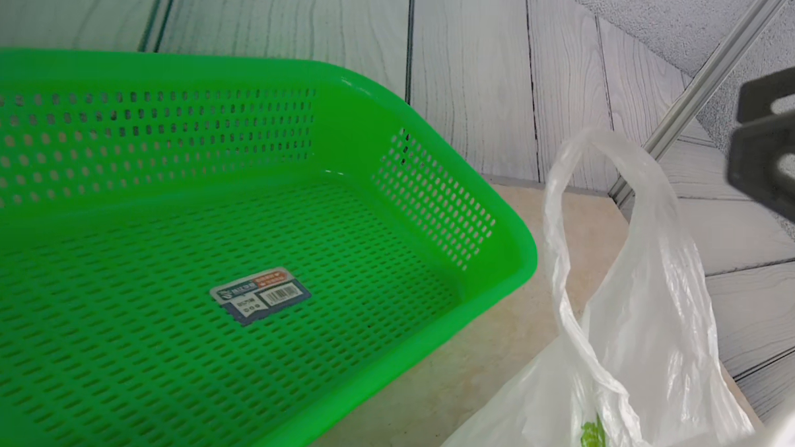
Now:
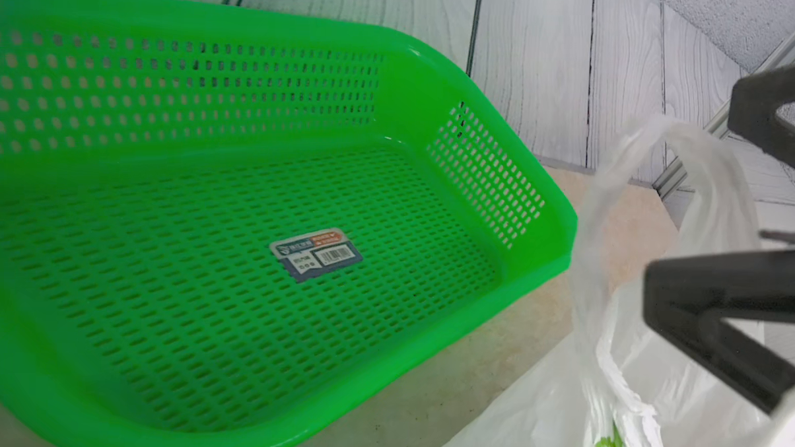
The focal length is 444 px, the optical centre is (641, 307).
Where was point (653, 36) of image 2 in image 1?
[592, 48]
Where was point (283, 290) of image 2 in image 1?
[228, 336]
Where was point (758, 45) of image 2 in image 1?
[696, 50]
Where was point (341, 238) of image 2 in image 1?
[287, 276]
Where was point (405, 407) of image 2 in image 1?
[367, 439]
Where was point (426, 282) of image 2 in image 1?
[381, 311]
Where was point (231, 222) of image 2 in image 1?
[166, 272]
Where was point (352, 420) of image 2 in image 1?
out of view
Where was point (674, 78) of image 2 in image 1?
[618, 87]
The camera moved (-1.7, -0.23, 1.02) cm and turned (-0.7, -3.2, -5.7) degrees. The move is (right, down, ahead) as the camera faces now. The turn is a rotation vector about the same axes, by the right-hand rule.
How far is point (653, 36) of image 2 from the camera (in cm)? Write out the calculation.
Same point in image 1: (592, 48)
Lens distortion: small, but non-square pixels can throw off triangulation
Depth by eye ~ 63.2 cm
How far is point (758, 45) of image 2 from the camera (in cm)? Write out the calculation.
Same point in image 1: (696, 50)
Lens distortion: small, but non-square pixels can throw off triangulation
Depth by eye ~ 73.3 cm
